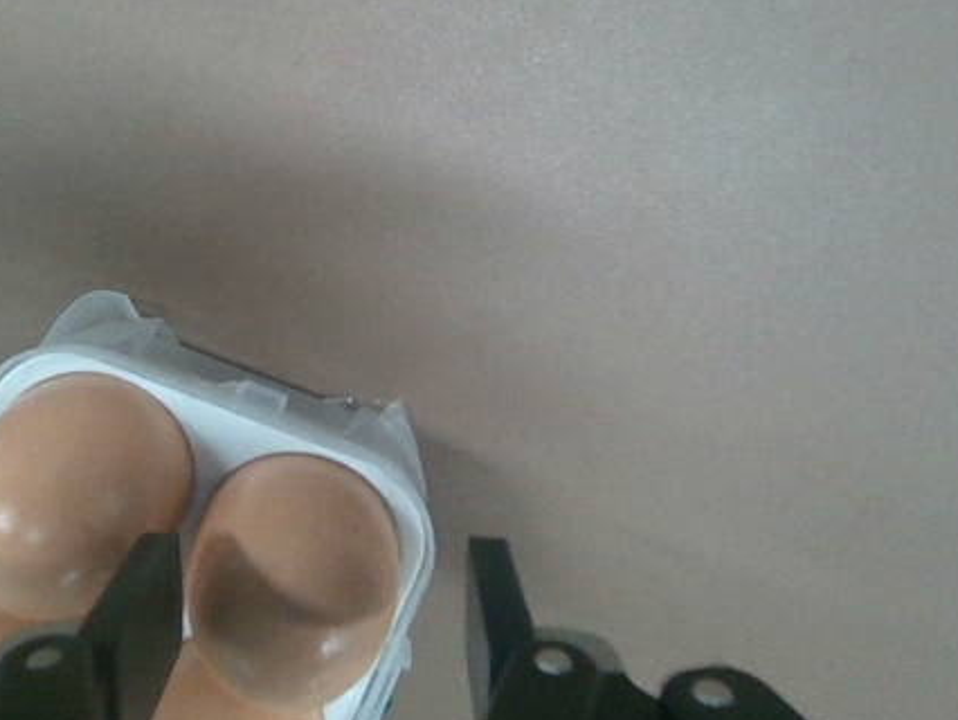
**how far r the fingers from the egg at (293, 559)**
Approx. 1.2 cm

